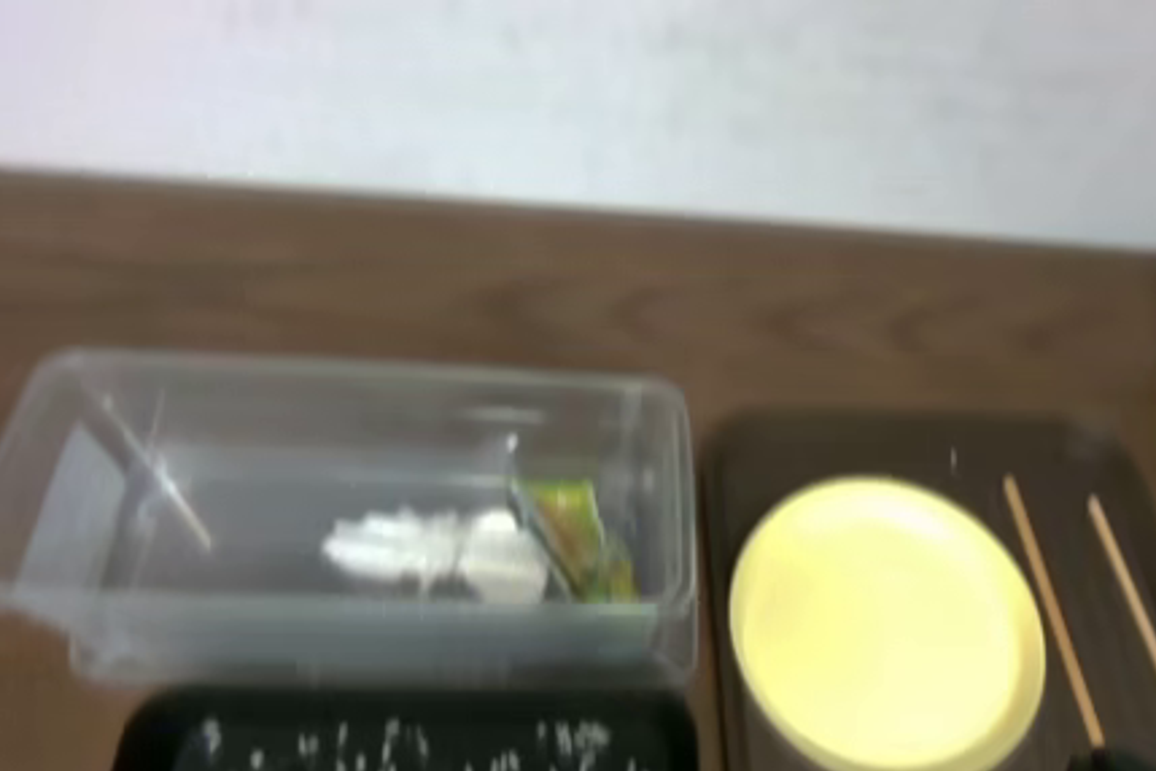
Q: what depth is the thin wooden chopstick seen at 1095,508 at
A: ~58.0 cm
Q: Give your best guess for how wide the pale yellow plate seen at 885,624 is.
A: ~18.5 cm
Q: How far apart are the thin wooden chopstick seen at 1095,508 and the pale yellow plate seen at 885,624 in real space, point to point?
A: ~17.9 cm
